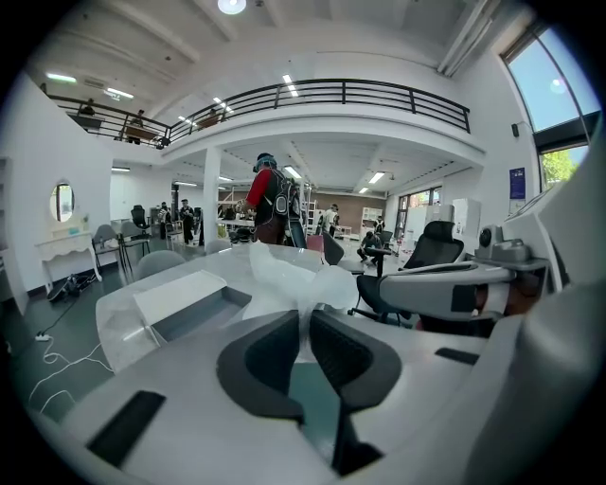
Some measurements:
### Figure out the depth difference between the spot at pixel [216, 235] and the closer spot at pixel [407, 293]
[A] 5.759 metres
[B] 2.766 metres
B

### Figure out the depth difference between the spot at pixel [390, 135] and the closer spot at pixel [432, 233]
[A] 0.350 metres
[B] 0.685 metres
B

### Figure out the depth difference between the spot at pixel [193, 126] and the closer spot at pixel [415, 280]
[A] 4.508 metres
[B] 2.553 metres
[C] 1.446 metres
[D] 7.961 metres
B

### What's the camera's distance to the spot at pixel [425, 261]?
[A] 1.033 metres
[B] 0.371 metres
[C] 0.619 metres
A

